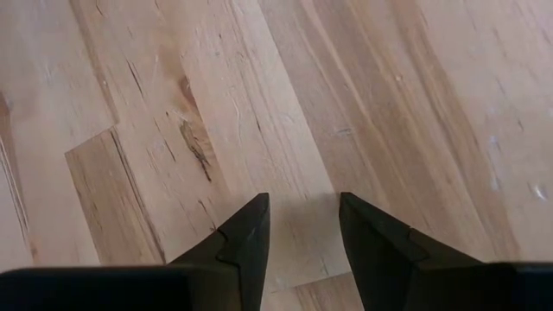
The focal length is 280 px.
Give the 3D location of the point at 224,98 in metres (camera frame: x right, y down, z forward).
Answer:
(-0.025, -0.025, 0.120)

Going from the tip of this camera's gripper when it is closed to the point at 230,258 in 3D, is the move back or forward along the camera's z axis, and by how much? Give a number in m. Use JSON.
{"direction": "back", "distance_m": 0.049}

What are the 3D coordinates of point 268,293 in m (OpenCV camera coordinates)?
(-0.006, 0.058, 0.117)

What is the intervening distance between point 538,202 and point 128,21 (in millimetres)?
182

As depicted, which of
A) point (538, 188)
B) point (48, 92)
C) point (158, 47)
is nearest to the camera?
point (538, 188)

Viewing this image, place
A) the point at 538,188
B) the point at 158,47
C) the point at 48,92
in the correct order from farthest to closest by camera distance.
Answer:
the point at 48,92 > the point at 158,47 > the point at 538,188

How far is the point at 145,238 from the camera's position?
135 mm

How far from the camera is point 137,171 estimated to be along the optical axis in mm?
135

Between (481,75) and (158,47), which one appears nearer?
(481,75)

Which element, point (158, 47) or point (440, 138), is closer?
point (440, 138)

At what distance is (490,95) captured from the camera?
0.301 feet

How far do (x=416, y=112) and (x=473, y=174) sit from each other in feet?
0.091

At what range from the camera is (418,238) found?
2.73 inches

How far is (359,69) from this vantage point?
0.341ft

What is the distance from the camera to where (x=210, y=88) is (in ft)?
0.400

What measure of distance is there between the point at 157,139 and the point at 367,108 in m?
0.095

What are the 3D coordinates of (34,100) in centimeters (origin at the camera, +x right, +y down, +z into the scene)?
(-13.8, -3.0, 15.5)

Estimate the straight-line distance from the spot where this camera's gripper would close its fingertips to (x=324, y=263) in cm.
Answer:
2.5

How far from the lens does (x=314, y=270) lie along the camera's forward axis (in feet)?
0.363

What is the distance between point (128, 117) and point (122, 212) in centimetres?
4.7

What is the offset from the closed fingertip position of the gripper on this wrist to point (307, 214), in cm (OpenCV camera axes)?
(0.0, 0.5, 0.2)

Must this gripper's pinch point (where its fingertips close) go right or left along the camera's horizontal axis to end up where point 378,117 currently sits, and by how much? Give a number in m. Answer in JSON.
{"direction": "right", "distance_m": 0.025}

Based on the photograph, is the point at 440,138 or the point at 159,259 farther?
the point at 159,259

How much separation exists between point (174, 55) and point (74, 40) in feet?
0.211

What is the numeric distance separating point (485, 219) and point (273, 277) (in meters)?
0.081

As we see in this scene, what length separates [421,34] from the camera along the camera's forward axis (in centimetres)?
9.8

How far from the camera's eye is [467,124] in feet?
0.308
